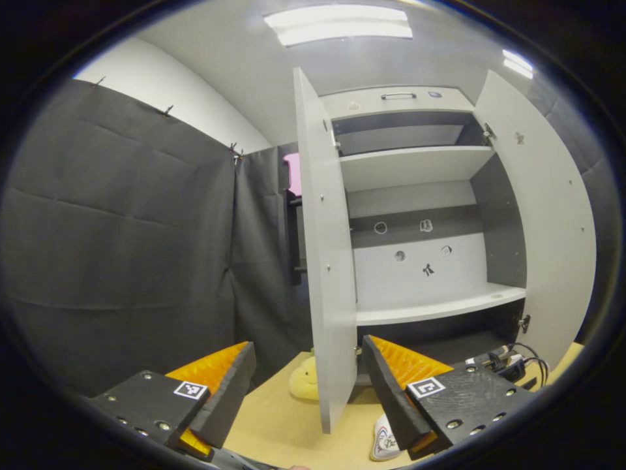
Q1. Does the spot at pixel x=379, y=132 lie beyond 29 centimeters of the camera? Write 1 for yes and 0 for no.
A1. 1

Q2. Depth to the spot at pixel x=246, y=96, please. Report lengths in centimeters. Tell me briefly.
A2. 164.0 centimeters.

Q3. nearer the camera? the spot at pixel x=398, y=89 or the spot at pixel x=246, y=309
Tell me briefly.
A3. the spot at pixel x=398, y=89

